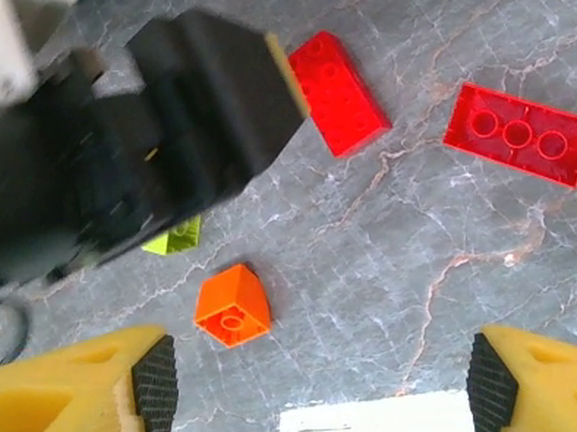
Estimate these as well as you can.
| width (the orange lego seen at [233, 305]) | 1.7 in |
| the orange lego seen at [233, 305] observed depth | 12.5 in |
